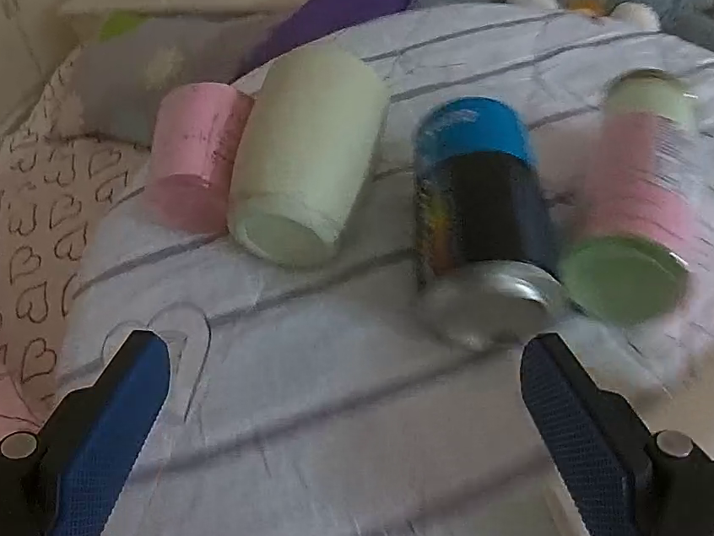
If the pink cup gets towed away from the middle of the image, which side goes first, right or left?

left

For the slowest grab of the pink cup, should the gripper parked at the right or left edge of the picture be used?

right

